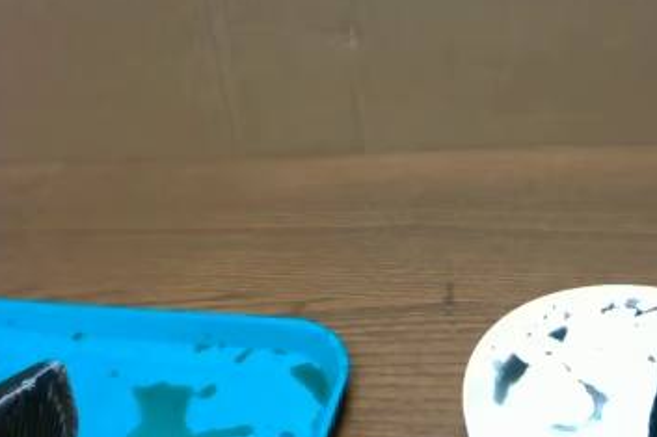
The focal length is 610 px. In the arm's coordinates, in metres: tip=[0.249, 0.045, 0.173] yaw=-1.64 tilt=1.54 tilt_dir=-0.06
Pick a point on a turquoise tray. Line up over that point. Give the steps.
Turquoise tray: at (209, 389)
Spot straight below the gripper: below the picture
Gap right in the picture ≈ -0.113 m
Gap up in the picture ≈ 0.192 m
Picture right, in the arm's axes = (cos(yaw), sin(yaw)) = (cos(-1.64), sin(-1.64)) = (-0.069, -0.998)
Picture up, in the arm's axes = (-sin(yaw), cos(yaw)) = (0.998, -0.069)
Move = gap right × picture right + gap up × picture up = -0.113 × (-0.069, -0.998) + 0.192 × (0.998, -0.069) = (0.199, 0.100) m
New position = tip + move = (0.249, 0.045) + (0.199, 0.100) = (0.448, 0.145) m
Length of the move = √(0.199² + 0.100²) = 0.223 m
Lined up already (within 0.02 m)? 0.223 ≥ 0.02, so no
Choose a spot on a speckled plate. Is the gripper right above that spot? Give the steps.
Speckled plate: at (570, 359)
Spot straight below the gripper: below the picture
Gap right in the picture ≈ 0.093 m
Gap up in the picture ≈ 0.179 m
Picture right, in the arm's axes = (cos(yaw), sin(yaw)) = (cos(-1.64), sin(-1.64)) = (-0.069, -0.998)
Picture up, in the arm's axes = (-sin(yaw), cos(yaw)) = (0.998, -0.069)
Move = gap right × picture right + gap up × picture up = 0.093 × (-0.069, -0.998) + 0.179 × (0.998, -0.069) = (0.172, -0.105) m
New position = tip + move = (0.249, 0.045) + (0.172, -0.105) = (0.421, -0.060) m
Length of the move = √(0.172² + (-0.105)²) = 0.202 m
Lined up (within 0.02 m)? 0.202 ≥ 0.02, so no
